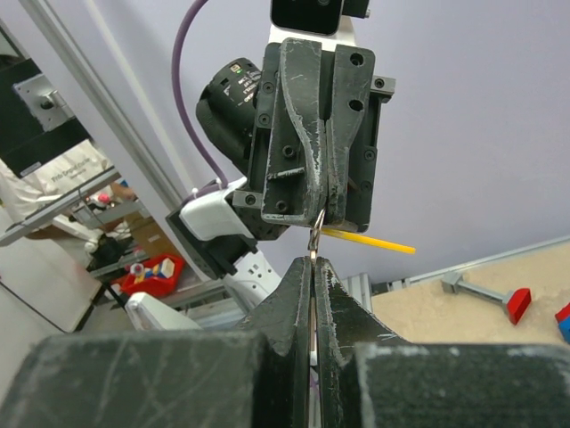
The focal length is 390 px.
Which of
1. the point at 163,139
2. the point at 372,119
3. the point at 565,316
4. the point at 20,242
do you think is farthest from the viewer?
the point at 20,242

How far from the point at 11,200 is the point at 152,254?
2.389 feet

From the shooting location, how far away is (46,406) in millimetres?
32

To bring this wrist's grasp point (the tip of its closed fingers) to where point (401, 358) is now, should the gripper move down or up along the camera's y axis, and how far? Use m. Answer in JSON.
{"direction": "up", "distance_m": 0.016}

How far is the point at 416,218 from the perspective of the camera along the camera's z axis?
0.81 metres

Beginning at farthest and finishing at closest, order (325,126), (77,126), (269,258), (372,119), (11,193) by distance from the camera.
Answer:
(11,193) > (77,126) > (269,258) > (372,119) > (325,126)

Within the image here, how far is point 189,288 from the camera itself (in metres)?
1.23

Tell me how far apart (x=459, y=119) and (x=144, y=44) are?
0.58m

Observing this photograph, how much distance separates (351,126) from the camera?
0.600 feet

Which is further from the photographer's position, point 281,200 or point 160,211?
point 160,211

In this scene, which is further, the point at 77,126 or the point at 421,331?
the point at 77,126

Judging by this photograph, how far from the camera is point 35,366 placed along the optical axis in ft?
0.11

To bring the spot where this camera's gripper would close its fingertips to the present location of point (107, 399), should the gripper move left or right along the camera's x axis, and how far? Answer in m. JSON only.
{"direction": "left", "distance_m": 0.025}

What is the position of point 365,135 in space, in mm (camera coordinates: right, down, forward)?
(47, -45, 223)

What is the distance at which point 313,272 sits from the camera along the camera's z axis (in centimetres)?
12.5

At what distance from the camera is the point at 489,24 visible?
23.59 inches

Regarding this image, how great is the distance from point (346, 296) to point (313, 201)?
4.8cm

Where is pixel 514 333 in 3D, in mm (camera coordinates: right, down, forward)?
(395, 205, 629)

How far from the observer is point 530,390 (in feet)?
0.10

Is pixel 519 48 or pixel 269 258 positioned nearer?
pixel 519 48

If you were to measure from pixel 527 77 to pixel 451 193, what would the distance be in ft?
0.81

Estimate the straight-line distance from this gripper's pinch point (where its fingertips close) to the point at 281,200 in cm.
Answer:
7.0

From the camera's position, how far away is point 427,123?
69.9cm

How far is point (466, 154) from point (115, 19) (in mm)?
683

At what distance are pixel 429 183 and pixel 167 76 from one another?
0.55m

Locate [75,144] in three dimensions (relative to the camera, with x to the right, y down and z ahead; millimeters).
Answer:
(-554, -185, 1072)

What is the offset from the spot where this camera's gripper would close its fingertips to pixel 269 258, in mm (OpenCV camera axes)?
(-46, 78, 786)
